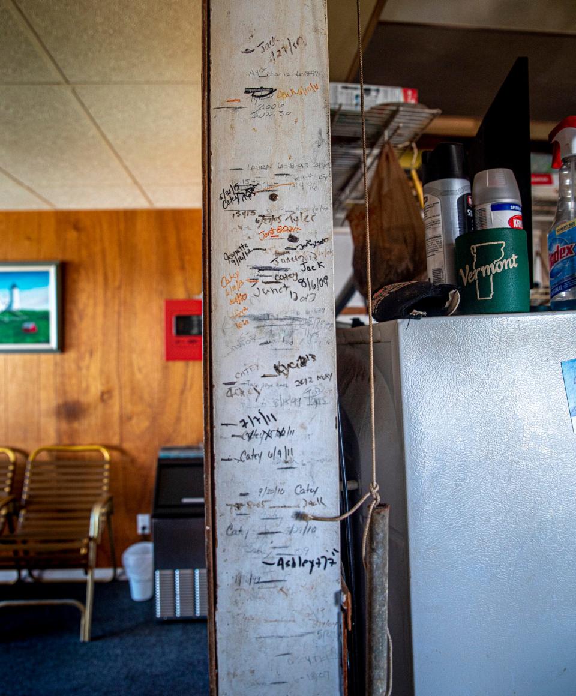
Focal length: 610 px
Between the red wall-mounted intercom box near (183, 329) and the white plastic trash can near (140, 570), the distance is 123 cm.
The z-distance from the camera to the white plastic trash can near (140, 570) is 293 cm.
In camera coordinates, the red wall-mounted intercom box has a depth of 329 cm.
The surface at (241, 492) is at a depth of 134 cm.
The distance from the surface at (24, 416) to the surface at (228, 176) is 239 cm.
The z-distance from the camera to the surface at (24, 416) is 324 cm.
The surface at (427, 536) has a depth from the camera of 126 cm.
